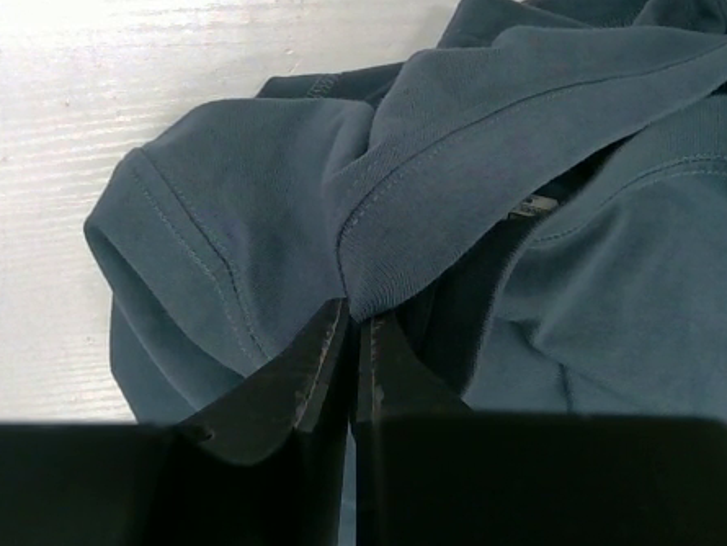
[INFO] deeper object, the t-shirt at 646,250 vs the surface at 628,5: surface at 628,5
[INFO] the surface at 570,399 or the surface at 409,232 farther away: surface at 570,399
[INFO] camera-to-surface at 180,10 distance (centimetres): 23
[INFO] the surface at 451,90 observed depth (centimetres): 16
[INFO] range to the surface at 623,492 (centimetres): 3
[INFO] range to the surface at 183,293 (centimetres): 18
